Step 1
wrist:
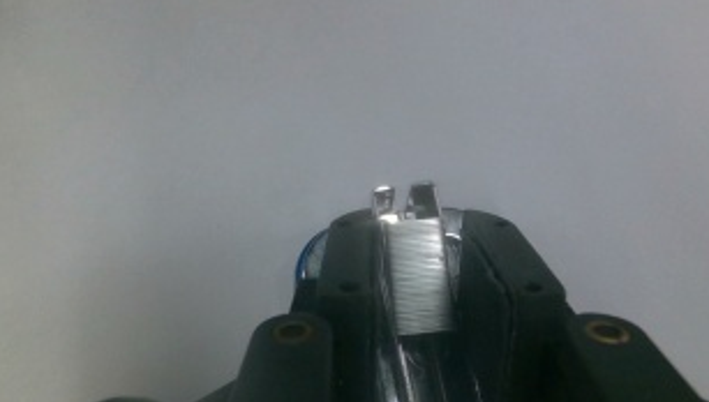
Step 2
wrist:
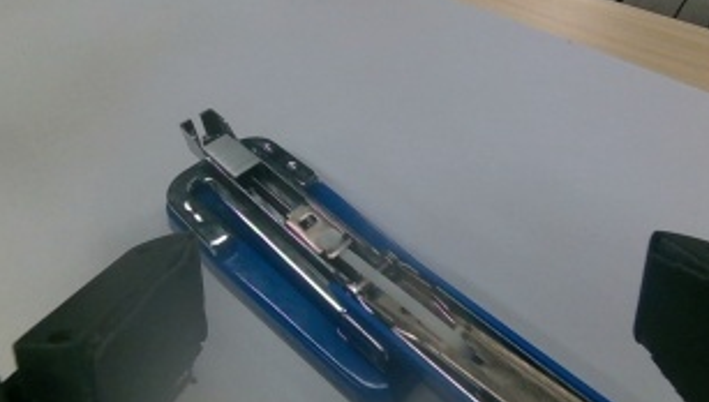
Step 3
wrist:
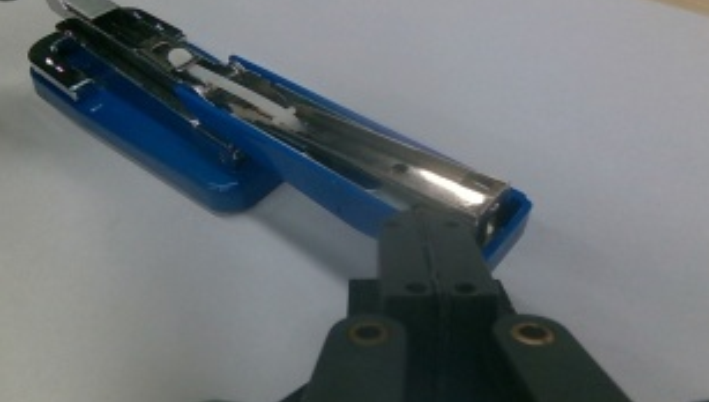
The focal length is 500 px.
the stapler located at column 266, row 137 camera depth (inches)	5.6
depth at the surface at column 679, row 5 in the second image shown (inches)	46.9
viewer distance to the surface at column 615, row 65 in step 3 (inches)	8.4
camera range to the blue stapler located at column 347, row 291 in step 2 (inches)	5.9
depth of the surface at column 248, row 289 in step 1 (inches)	5.7
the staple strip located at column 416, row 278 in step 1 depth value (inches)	3.6
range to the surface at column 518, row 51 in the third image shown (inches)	8.8
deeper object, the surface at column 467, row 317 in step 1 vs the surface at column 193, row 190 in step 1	surface at column 193, row 190 in step 1
